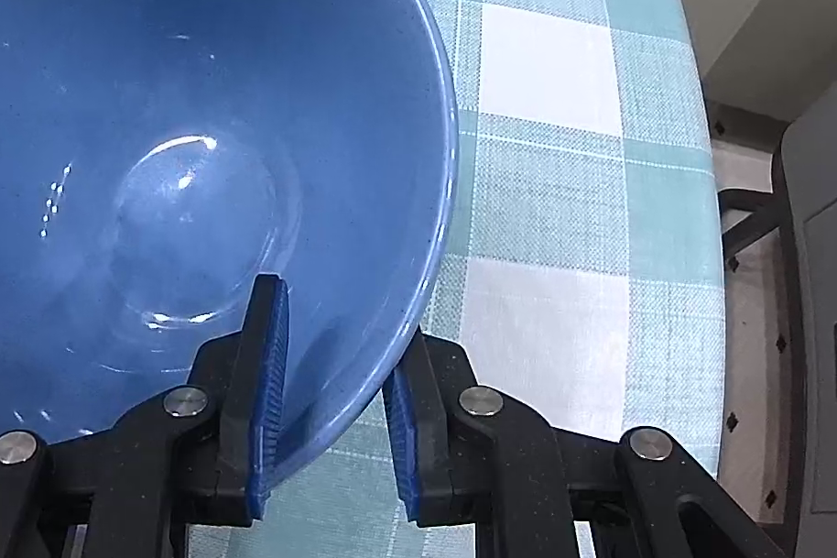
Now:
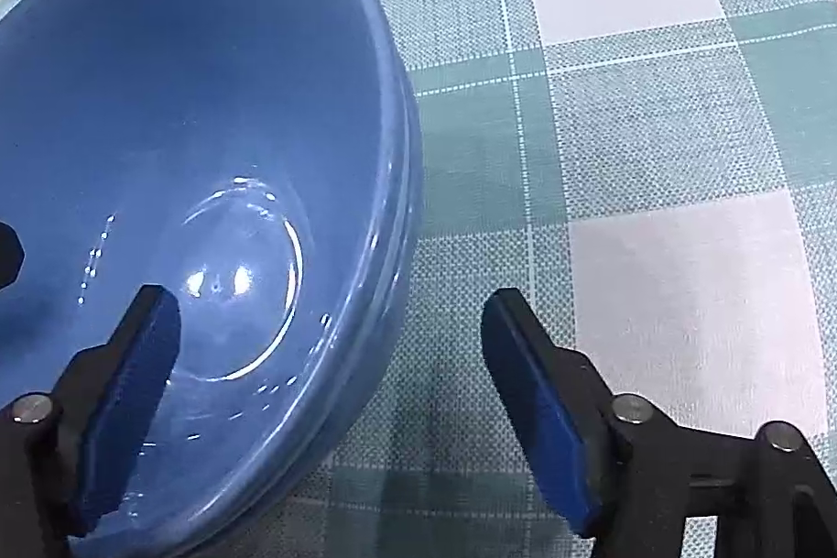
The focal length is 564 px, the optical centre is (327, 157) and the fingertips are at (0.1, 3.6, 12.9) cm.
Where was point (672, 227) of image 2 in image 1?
[538, 280]
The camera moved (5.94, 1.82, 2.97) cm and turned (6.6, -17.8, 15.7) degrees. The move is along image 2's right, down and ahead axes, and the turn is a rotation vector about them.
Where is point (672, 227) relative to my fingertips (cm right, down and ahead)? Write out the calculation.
Match in image 1: (538, 280)
Lens distortion: too large to triangulate
Estimated depth ≈ 13.9 cm
Right of the camera ≈ 9.9 cm
Down from the camera ≈ 2.0 cm
From the fingertips = (right, down, depth) − fingertips = (9.9, 2.0, 13.9) − (0.1, 3.6, 12.9) = (9.8, -1.6, 1.0) cm
Would the fingertips close on that exact spot? no
